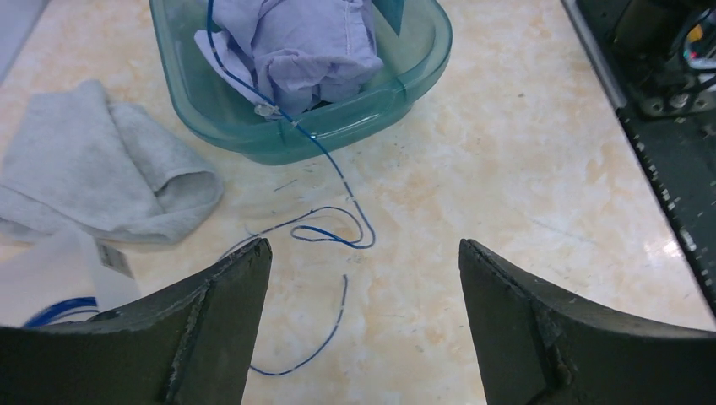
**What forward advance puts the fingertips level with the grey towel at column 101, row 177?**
Approximately 0.14 meters

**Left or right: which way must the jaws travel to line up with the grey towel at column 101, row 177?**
Left

